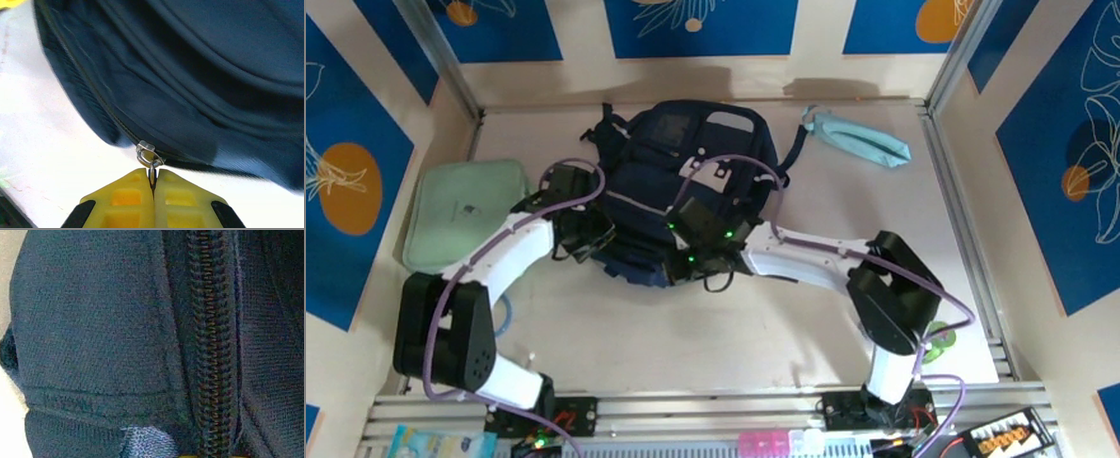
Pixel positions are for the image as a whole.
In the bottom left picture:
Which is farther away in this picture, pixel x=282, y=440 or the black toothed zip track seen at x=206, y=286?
pixel x=282, y=440
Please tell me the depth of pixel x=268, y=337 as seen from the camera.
~11.7 cm
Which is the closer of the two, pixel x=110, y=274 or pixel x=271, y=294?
pixel x=110, y=274
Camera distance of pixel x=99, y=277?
~9.3 cm
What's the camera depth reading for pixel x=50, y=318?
~10.5 cm
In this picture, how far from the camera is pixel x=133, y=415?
~9.6 cm
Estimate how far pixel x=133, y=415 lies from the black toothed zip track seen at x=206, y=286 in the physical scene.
~3.5 cm
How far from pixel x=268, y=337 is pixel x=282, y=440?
~3.0 cm
